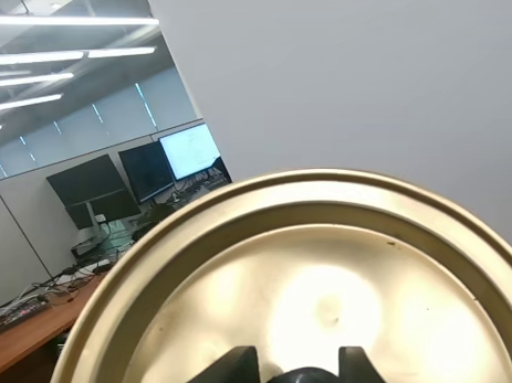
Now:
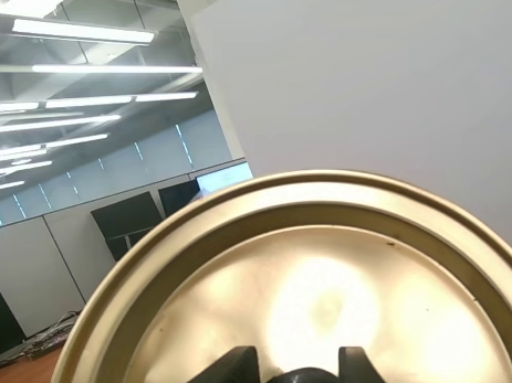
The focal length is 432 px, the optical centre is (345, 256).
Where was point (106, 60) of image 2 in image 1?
[51, 10]
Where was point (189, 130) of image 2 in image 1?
[150, 89]
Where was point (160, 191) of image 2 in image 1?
[121, 154]
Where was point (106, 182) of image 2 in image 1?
[64, 147]
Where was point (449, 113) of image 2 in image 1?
[415, 45]
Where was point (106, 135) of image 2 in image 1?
[60, 95]
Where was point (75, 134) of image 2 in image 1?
[25, 95]
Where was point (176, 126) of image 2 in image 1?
[136, 85]
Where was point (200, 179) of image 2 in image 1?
[164, 140]
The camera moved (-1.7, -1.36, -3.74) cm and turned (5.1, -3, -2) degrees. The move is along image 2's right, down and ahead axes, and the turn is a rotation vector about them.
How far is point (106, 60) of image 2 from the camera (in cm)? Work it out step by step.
In image 1: (51, 10)
Lens distortion: small
Without the rotation = (51, 10) rotated by (-5.1, 3, 2) degrees = (102, 57)
Parallax in x = 102 - 106 = -4 px, too small to triangulate
Depth ≈ 423.8 cm
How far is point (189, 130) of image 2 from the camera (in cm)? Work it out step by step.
In image 1: (150, 89)
Lens distortion: small
Without the rotation = (150, 89) rotated by (-5.1, 3, 2) degrees = (187, 129)
Parallax in x = 187 - 189 = -2 px, too small to triangulate
Depth ≈ 457.7 cm
